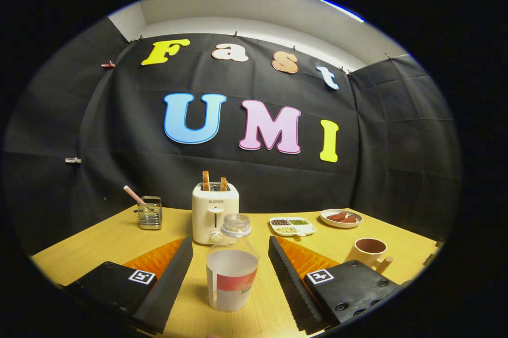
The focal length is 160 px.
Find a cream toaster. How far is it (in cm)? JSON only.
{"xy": [213, 203], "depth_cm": 35.5}
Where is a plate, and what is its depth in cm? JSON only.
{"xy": [332, 211], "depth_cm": 61.3}
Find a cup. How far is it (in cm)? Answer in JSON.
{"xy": [149, 209], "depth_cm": 40.0}
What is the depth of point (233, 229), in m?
0.143
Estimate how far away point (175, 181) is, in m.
0.681
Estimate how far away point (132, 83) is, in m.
0.591
